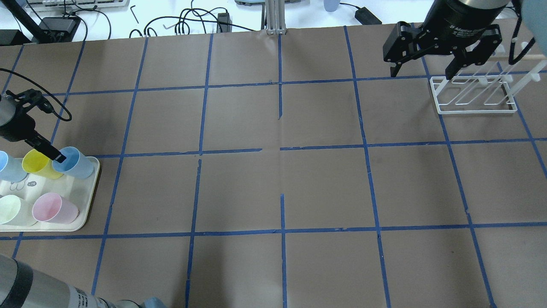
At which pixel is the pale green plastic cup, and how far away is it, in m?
(14, 210), 0.796 m
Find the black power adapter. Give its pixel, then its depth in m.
(363, 15), 1.168 m
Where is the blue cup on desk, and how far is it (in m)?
(330, 5), 1.184 m
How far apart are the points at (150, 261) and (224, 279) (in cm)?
20.2
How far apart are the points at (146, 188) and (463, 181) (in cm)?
88.7
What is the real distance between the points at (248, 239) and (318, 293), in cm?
21.5
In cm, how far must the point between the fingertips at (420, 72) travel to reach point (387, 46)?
8.9
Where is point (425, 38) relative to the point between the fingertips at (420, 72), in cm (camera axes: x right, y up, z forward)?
-3.6, 2.4, -8.8
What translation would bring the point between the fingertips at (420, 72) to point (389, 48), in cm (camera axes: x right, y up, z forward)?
-7.6, 1.9, -6.0
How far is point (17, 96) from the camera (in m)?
0.704
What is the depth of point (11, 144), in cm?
94.4
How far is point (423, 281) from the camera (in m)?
0.719
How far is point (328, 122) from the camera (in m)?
0.911
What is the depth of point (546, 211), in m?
0.771
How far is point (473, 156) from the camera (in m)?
0.839
